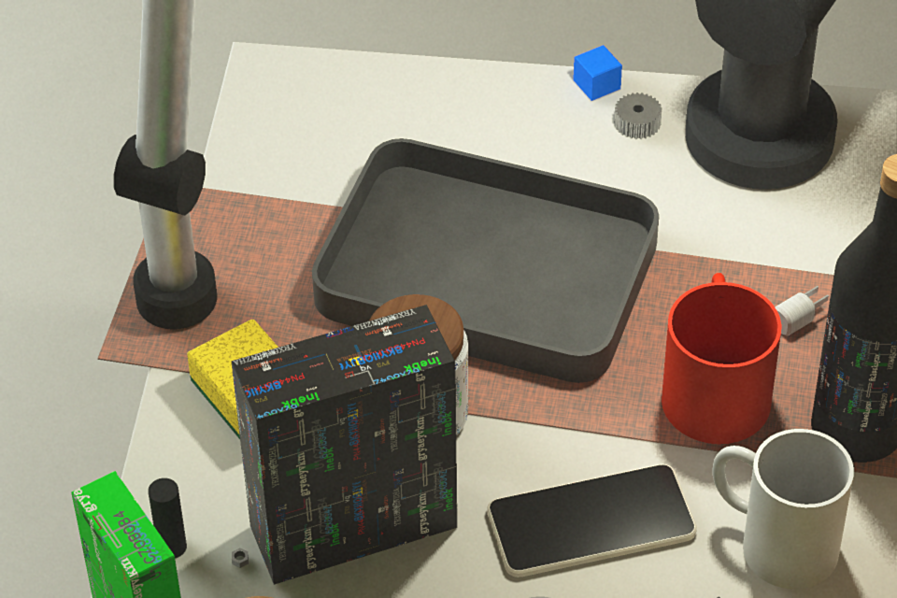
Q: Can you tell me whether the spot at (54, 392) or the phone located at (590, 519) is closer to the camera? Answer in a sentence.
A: Between the spot at (54, 392) and the phone located at (590, 519), the one closer to the camera is the phone located at (590, 519).
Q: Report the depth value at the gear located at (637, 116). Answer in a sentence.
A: Measured from the camera, the gear located at (637, 116) is 228 cm away.
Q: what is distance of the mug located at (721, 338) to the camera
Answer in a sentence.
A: Along the camera's viewing axis, the mug located at (721, 338) is 208 cm out.
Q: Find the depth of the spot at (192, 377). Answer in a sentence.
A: Along the camera's viewing axis, the spot at (192, 377) is 209 cm out.
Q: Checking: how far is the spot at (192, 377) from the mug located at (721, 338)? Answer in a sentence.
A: The spot at (192, 377) and the mug located at (721, 338) sit about 44 cm from each other.
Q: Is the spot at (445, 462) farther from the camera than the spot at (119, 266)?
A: No.
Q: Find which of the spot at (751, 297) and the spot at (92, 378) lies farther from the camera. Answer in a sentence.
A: Of the spot at (751, 297) and the spot at (92, 378), the one sitting further away is the spot at (92, 378).
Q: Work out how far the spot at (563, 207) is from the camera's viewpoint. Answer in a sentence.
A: Along the camera's viewing axis, the spot at (563, 207) is 222 cm out.
